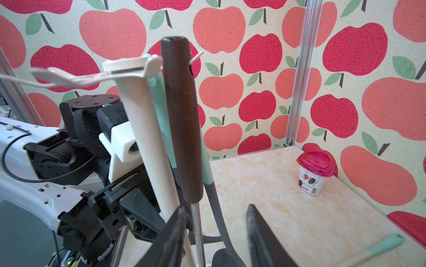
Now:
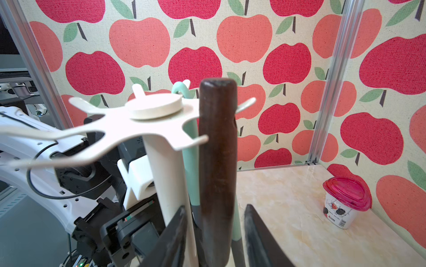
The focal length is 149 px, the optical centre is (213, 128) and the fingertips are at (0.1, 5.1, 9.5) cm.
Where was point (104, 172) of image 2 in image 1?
[84, 157]
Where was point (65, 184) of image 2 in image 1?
[44, 173]
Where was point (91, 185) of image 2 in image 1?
[72, 169]
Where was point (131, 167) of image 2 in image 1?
[113, 132]
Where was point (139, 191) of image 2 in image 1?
[123, 152]
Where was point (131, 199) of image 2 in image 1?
[115, 165]
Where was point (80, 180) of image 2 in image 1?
[60, 166]
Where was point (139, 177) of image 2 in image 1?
[122, 139]
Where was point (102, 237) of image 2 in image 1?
[91, 205]
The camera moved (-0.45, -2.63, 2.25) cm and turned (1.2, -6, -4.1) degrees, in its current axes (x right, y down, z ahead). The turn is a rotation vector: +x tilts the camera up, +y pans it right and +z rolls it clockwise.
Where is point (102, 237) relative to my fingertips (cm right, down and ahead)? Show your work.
In image 1: (91, 205)
Lens distortion: small
Corrected for the turn = (91, 205) rotated by (-1.2, 6, 4.1) degrees = (109, 195)
Parallax in y = 195 − 237 = -42 px
Pixels from centre = 195 − 128 = 67 px
Depth = (focal length × move down − pixels from centre × move ahead) / parallax = (149 × (-2.63) − 67 × 2.25) / (-42) = (-391.87 − 150.75) / (-42) = -542.62 / (-42) = 12.9 cm
Right of the camera ≈ -9.6 cm
Down from the camera ≈ 8.8 cm
From the fingertips = (right, down, depth) − fingertips = (-9.6, 8.8, 12.9) − (0.1, 5.1, 9.5) = (-9.7, 3.7, 3.4) cm
If I closed now, would that point be between the fingertips? no
